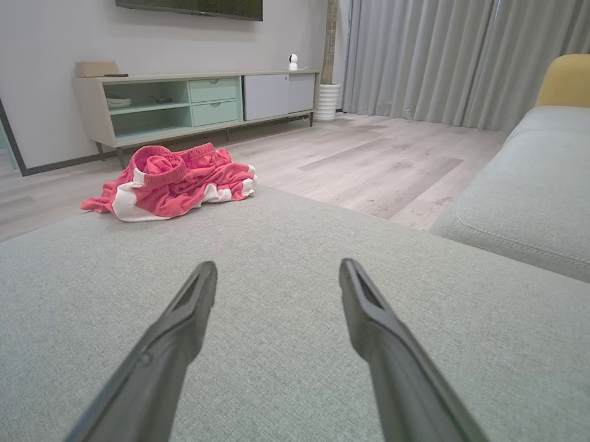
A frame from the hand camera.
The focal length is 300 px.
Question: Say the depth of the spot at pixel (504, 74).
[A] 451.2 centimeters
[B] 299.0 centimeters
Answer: [B] 299.0 centimeters

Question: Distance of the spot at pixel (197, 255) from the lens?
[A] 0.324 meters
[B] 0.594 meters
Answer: [A] 0.324 meters

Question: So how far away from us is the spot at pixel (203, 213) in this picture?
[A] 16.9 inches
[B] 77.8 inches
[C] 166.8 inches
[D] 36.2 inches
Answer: [A] 16.9 inches

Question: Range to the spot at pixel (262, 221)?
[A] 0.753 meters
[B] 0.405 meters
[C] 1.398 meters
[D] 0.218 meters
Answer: [B] 0.405 meters

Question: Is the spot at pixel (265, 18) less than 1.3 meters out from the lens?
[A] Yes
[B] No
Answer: [B] No

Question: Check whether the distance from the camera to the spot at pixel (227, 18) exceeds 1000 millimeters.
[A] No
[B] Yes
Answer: [B] Yes

